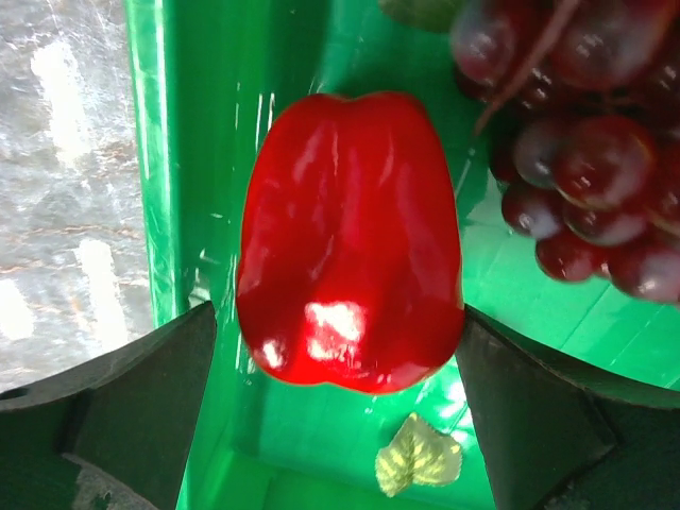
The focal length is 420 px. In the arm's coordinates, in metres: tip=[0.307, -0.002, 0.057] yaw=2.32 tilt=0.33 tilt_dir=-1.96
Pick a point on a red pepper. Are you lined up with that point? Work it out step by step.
Red pepper: at (345, 245)
Where the gripper would land: (332, 314)
Offset right in the picture ~ 0.006 m
Offset up in the picture ~ 0.036 m
Picture right, in the arm's axes = (cos(yaw), sin(yaw)) = (cos(2.32), sin(2.32)) = (-0.681, 0.732)
Picture up, in the arm's axes = (-sin(yaw), cos(yaw)) = (-0.732, -0.681)
Move = offset right * picture right + offset up * picture up = 0.006 * (-0.681, 0.732) + 0.036 * (-0.732, -0.681) = (-0.030, -0.020) m
Target = tip + move = (0.307, -0.002) + (-0.030, -0.020) = (0.277, -0.022) m
Length of the move = sqrt((-0.030)**2 + (-0.020)**2) = 0.036 m
Lined up (within 0.02 m)? 0.036 >= 0.02, so no
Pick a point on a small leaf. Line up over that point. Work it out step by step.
Small leaf: at (421, 458)
Where the gripper would land: (332, 314)
Offset right in the picture ~ 0.049 m
Offset up in the picture ~ -0.147 m
Picture right, in the arm's axes = (cos(yaw), sin(yaw)) = (cos(2.32), sin(2.32)) = (-0.681, 0.732)
Picture up, in the arm's axes = (-sin(yaw), cos(yaw)) = (-0.732, -0.681)
Move = offset right * picture right + offset up * picture up = 0.049 * (-0.681, 0.732) + (-0.147) * (-0.732, -0.681) = (0.074, 0.136) m
Target = tip + move = (0.307, -0.002) + (0.074, 0.136) = (0.381, 0.134) m
Length of the move = sqrt(0.074**2 + 0.136**2) = 0.155 m
Lined up before moving (within 0.02 m)? 0.155 >= 0.02, so no
